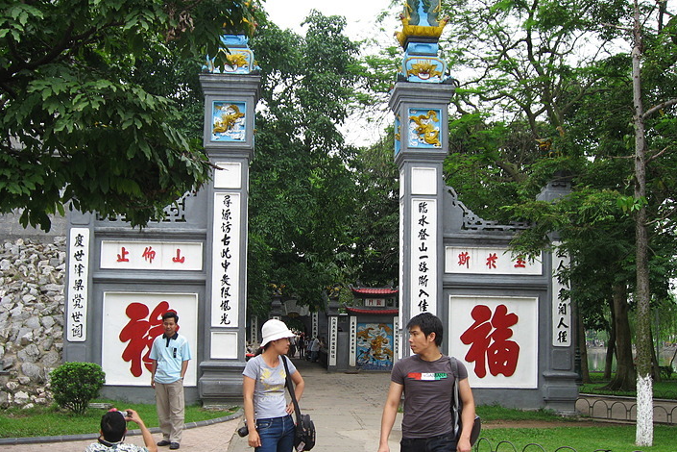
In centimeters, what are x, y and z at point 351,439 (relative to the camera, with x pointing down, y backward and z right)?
(265, -965, 17)

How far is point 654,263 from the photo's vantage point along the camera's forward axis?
10.6m

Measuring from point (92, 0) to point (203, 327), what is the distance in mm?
7616

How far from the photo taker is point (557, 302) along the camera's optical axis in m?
12.9

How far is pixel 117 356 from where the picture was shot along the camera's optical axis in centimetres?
1232

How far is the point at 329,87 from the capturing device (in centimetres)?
1963

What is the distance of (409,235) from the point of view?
41.8 feet

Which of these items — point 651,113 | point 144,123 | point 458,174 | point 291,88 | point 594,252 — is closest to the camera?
point 144,123

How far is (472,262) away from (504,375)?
1931 millimetres

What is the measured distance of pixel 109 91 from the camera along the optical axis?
5.67 metres

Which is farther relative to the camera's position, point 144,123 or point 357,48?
point 357,48

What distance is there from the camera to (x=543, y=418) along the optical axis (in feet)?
40.0

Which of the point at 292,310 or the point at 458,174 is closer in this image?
the point at 458,174

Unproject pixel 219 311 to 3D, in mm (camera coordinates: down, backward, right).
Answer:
(1349, -12354, -1890)

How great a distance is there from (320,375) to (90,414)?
45.0ft

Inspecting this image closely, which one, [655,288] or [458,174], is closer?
[655,288]

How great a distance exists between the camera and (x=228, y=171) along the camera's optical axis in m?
12.6

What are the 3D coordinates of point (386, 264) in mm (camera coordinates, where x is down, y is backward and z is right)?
(1387, -27777, 1711)

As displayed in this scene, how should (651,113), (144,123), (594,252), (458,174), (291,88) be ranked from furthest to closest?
(291,88)
(458,174)
(594,252)
(651,113)
(144,123)

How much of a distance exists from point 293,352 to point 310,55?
15.1 meters

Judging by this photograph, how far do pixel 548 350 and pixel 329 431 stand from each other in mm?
4382

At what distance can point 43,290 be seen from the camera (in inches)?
499

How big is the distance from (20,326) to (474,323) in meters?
7.33
